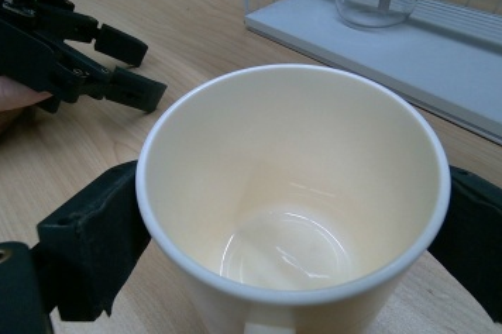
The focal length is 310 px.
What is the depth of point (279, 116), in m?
0.115
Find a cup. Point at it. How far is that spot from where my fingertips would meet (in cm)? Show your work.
Where the fingertips would meet: pixel (283, 182), depth ~ 11.2 cm
Cup: pixel (294, 182), depth ~ 14.0 cm
Forward = object depth - fingertip depth = 14.0 - 11.2 = 2.8 cm
Right of the fingertips ~ 0.7 cm
Down from the fingertips ~ 0.2 cm
Straight-line distance = sqrt(forward**2 + right**2 + down**2) = sqrt(2.8**2 + 0.7**2 + 0.2**2) = 2.9 cm
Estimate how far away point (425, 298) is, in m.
0.141
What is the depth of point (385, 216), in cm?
10.0
